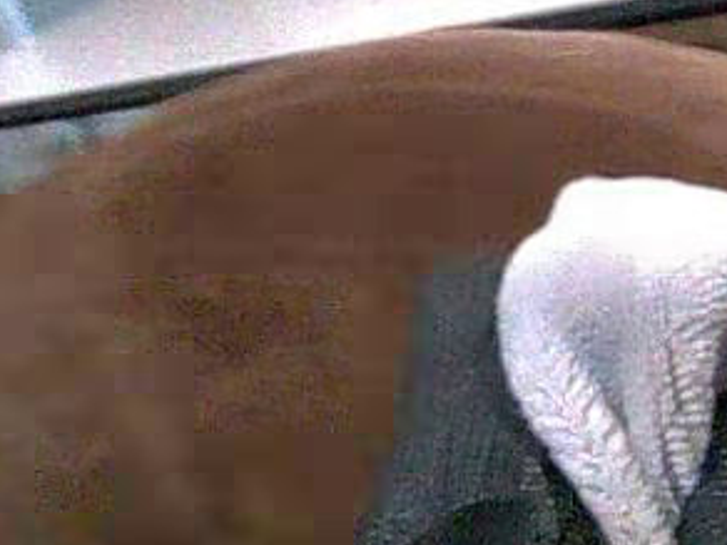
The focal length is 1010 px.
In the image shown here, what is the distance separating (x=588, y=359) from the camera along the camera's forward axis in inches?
2.60

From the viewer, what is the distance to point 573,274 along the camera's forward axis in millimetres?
69

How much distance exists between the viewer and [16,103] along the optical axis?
981 mm

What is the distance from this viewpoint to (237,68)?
84.0 centimetres

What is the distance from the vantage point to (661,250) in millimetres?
65

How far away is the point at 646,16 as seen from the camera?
669mm

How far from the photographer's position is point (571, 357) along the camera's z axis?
0.218 ft

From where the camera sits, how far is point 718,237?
66 mm

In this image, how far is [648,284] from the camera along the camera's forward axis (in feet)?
0.211

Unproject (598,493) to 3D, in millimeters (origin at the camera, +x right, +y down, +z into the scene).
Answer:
(15, 14, 62)

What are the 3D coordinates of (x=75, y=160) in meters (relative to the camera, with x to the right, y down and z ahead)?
(-0.212, -0.085, 0.798)
